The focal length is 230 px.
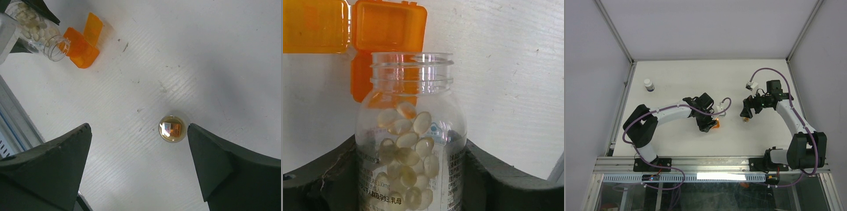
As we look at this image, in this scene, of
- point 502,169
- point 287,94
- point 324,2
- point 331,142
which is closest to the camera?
point 502,169

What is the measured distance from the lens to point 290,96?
0.149m

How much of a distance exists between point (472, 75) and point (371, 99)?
89mm

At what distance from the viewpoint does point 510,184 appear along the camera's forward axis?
0.064 metres

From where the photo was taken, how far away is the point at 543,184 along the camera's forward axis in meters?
0.066

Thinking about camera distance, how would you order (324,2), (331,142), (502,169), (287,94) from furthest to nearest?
(331,142)
(287,94)
(324,2)
(502,169)

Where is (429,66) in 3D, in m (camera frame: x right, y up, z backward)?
(0.002, 0.016, -0.097)

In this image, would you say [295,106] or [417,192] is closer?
[417,192]

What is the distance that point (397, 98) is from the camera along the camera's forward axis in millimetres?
95

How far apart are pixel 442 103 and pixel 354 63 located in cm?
6.0

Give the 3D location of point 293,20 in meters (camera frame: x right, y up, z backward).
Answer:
(-0.061, 0.040, -0.102)

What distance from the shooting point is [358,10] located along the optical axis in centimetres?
11.7

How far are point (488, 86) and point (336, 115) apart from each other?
0.114 metres

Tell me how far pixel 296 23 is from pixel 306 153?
0.338 feet

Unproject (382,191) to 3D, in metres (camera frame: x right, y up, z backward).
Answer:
(-0.017, -0.035, -0.092)

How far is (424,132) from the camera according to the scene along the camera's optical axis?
0.092 metres

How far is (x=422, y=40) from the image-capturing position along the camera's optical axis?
129 mm

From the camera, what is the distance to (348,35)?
11.9 cm

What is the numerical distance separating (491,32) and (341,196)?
13.5 cm

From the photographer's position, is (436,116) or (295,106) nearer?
(436,116)

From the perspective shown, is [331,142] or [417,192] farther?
[331,142]

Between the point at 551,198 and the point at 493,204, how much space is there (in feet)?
0.088

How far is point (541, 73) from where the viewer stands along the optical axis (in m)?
0.177
